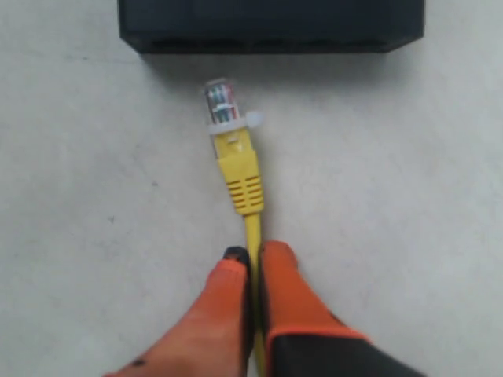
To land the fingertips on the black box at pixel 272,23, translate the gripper 0 in to the right, 3 in up and 0 in forward.
